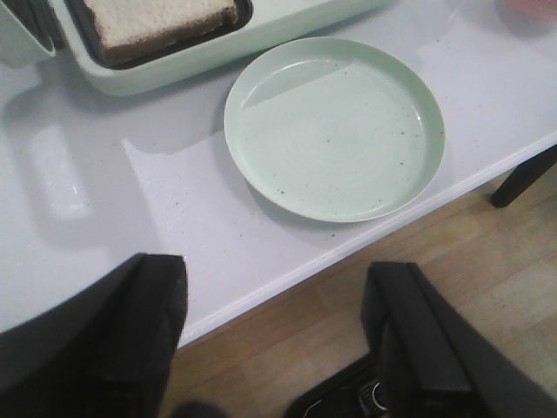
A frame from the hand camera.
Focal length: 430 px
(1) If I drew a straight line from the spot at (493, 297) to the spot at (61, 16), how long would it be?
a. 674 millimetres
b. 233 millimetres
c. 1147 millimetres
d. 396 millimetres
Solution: c
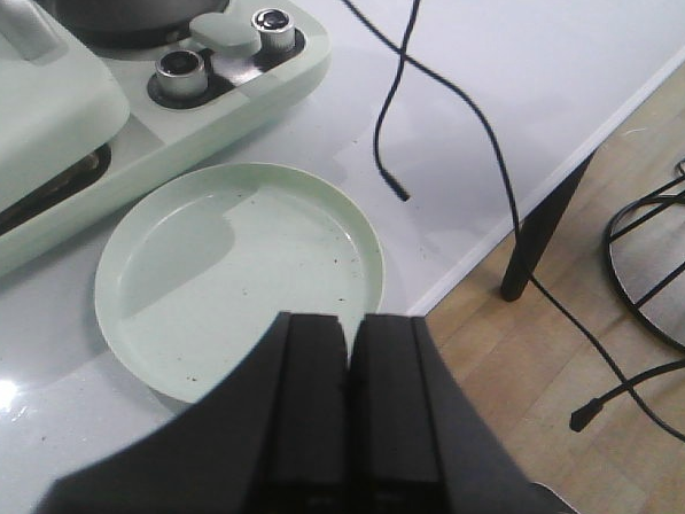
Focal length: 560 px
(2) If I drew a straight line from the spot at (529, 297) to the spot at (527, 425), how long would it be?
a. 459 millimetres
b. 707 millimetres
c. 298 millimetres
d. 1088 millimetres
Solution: c
